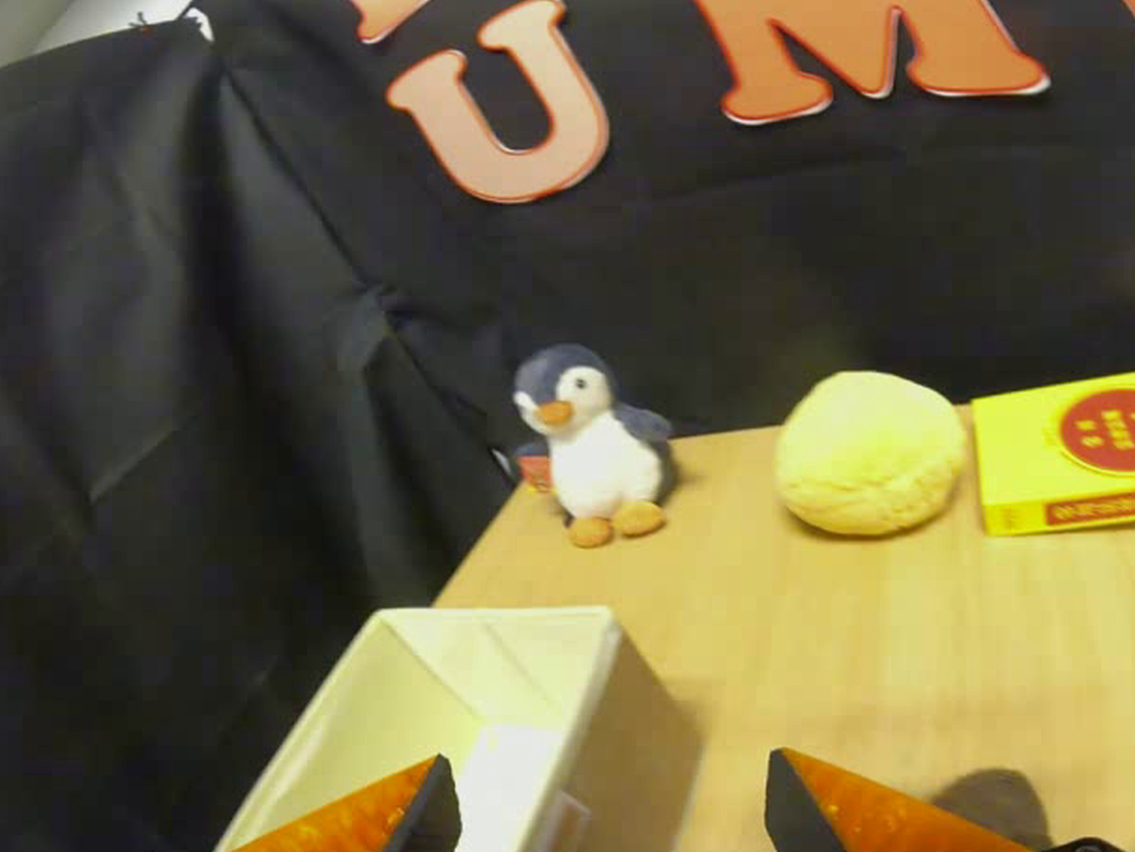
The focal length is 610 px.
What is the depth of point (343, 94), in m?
0.68
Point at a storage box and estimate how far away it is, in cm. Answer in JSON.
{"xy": [489, 753], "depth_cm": 45.3}
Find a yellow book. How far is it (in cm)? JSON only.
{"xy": [1120, 457], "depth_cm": 37.1}
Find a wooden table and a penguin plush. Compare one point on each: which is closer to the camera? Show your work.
Wooden table: at (986, 660), depth ≈ 35.8 cm
Penguin plush: at (598, 442), depth ≈ 62.3 cm
Depths: 35.8 < 62.3
Closer: wooden table
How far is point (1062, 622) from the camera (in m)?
0.35
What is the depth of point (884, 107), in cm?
44.6
